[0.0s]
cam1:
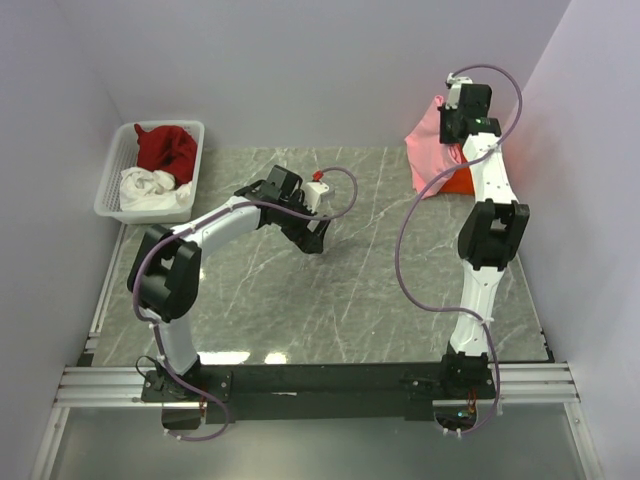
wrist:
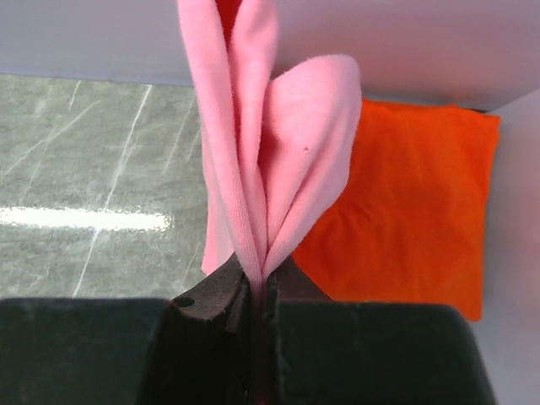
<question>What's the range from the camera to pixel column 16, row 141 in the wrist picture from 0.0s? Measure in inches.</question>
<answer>Roughly 12.4 inches</answer>
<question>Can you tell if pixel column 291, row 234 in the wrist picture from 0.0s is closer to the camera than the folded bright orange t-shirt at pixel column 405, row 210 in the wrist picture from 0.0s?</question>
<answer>Yes</answer>
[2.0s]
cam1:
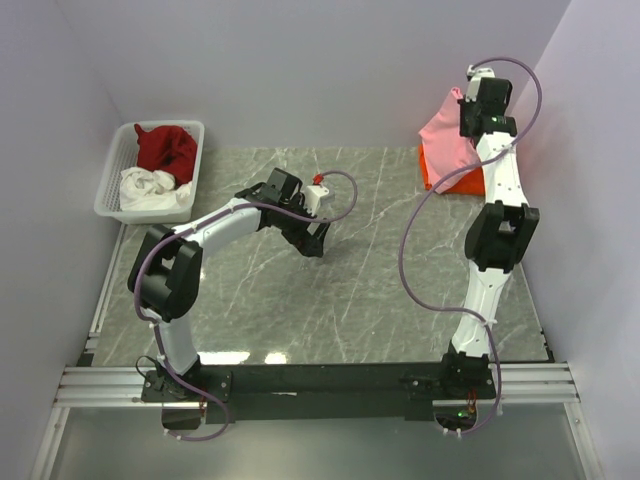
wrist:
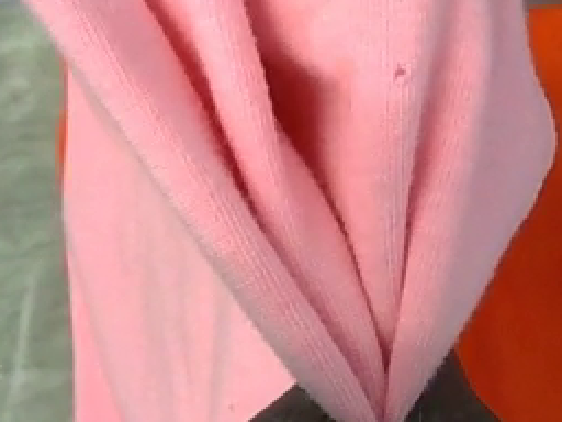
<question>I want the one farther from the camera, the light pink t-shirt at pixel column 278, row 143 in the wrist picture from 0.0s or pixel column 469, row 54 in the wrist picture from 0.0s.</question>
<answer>Pixel column 469, row 54 in the wrist picture from 0.0s</answer>
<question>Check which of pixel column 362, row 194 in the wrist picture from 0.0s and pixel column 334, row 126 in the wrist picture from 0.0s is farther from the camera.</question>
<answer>Pixel column 362, row 194 in the wrist picture from 0.0s</answer>
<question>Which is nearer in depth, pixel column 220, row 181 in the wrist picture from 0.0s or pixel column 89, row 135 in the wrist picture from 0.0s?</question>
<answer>Pixel column 220, row 181 in the wrist picture from 0.0s</answer>
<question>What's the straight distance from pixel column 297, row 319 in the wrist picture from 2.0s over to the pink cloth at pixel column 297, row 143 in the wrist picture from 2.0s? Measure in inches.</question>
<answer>Roughly 0.9 inches</answer>
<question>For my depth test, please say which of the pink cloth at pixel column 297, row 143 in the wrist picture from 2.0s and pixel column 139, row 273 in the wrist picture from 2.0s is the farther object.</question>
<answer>Pixel column 139, row 273 in the wrist picture from 2.0s</answer>
